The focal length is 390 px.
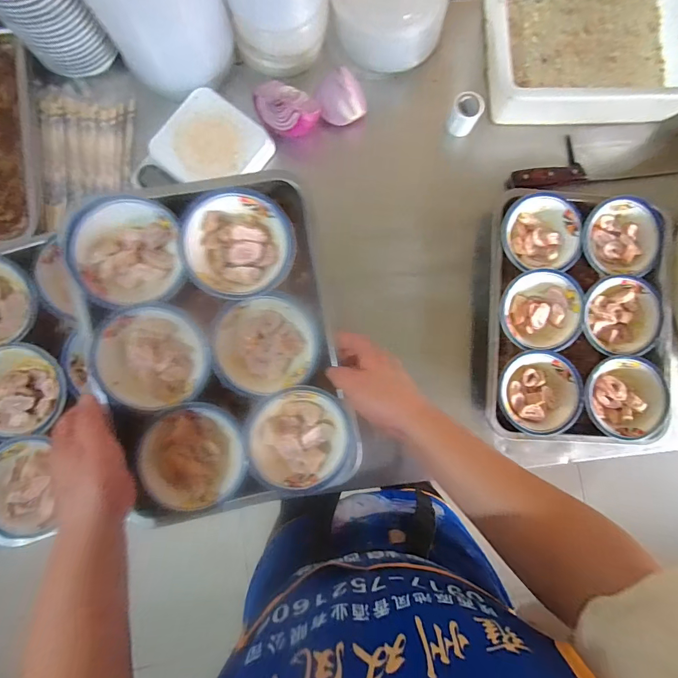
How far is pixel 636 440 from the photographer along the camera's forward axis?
1.925 feet

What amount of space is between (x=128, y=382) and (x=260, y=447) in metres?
0.17

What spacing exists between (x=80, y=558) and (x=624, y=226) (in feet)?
2.68

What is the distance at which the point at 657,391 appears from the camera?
1.895 feet

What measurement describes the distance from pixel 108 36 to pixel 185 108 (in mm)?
127

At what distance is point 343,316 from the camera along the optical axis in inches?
24.37

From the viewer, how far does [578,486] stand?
1.30m

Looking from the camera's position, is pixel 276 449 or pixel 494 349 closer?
pixel 276 449

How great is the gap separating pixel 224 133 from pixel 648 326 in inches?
28.38

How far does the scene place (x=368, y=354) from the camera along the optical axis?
0.43 m

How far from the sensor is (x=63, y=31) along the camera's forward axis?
21.11 inches

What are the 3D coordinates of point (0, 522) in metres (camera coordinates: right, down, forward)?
(-0.435, 0.236, 0.518)

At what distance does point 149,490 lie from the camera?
0.45 metres

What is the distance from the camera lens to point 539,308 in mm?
593

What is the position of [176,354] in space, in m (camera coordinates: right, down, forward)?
(-0.195, 0.018, 0.475)

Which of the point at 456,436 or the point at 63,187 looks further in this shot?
the point at 63,187

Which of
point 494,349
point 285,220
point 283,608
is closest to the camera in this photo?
point 283,608

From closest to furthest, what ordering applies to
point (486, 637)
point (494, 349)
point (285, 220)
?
1. point (486, 637)
2. point (285, 220)
3. point (494, 349)

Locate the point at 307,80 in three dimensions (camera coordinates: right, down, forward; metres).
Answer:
(-0.054, -0.452, 0.671)

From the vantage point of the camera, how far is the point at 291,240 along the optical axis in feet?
1.54

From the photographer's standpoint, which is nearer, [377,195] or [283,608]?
[283,608]

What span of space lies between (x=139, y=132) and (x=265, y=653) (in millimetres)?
710

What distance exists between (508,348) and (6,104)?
2.893 ft
